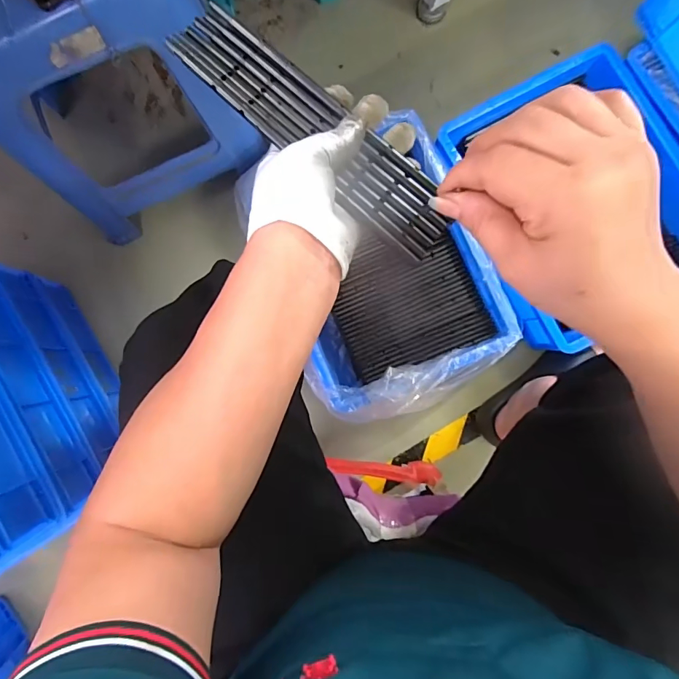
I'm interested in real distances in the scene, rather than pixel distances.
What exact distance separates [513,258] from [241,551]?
1.013 ft

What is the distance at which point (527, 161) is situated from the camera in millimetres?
209

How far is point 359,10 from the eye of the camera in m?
0.793

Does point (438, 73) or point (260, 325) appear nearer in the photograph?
point (260, 325)

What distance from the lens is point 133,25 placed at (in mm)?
400

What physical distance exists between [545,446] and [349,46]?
77.1 cm

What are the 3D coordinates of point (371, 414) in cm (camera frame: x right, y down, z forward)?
(4.2, 11.1, 67.5)

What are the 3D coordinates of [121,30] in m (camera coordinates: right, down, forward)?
(-0.223, -0.315, 0.399)

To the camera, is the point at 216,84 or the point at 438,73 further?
the point at 438,73

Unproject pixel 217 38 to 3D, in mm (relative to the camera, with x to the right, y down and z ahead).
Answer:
(-86, -209, 280)

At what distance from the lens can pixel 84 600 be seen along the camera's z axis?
213 mm

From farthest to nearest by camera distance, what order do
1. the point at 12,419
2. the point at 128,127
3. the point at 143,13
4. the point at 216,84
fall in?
the point at 128,127
the point at 12,419
the point at 143,13
the point at 216,84

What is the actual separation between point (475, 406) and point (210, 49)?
0.683m

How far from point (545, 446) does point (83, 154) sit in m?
0.933

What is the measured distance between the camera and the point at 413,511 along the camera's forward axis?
54.4 centimetres

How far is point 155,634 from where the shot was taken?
20.1 cm

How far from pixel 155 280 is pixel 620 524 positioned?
0.729 m

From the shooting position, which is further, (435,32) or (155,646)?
(435,32)

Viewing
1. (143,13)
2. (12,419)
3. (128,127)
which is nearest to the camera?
(143,13)

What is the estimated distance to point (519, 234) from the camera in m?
0.225

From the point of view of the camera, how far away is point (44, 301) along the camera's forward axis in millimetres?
654

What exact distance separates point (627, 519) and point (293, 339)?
31.0 centimetres

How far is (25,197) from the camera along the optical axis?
0.719 metres
